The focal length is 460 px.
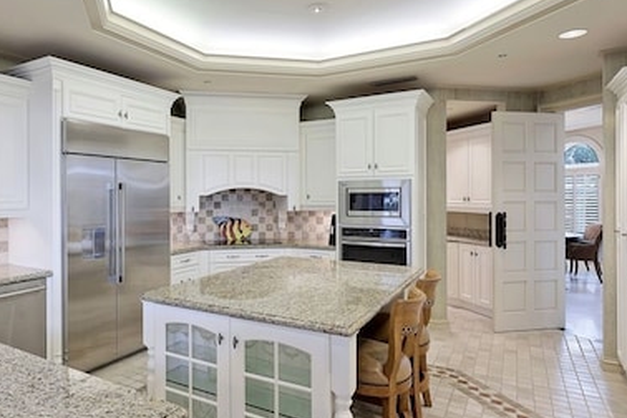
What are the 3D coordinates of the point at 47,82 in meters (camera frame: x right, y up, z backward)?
(-1.94, 0.93, -3.01)

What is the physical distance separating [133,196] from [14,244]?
989 millimetres

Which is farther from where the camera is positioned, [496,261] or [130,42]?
[496,261]

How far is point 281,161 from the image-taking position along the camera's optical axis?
16.7 feet

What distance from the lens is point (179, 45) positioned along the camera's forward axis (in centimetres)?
352

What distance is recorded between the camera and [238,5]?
312 cm

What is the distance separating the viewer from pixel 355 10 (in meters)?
3.36

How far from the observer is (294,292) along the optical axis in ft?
8.14

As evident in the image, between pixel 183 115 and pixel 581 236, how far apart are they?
7.32m

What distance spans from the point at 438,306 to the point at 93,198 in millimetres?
3684

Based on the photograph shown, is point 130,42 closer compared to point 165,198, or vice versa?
point 130,42

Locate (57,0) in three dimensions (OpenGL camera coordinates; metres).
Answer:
(-1.48, 1.20, -2.38)

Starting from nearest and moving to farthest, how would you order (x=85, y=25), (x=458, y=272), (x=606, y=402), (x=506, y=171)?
(x=85, y=25) → (x=606, y=402) → (x=506, y=171) → (x=458, y=272)

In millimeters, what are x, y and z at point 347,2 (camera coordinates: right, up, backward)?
(208, 1420, -3194)

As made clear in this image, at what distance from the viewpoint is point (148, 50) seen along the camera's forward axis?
3324 millimetres

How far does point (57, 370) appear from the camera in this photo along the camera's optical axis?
1288 millimetres

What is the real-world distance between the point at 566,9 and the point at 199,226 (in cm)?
381

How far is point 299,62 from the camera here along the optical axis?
165 inches

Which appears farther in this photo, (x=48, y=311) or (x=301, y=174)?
(x=301, y=174)

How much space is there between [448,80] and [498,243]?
1.73m

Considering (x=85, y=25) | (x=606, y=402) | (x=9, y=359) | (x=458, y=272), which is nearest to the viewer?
(x=9, y=359)

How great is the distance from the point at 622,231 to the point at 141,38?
3746 mm

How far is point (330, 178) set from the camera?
513cm
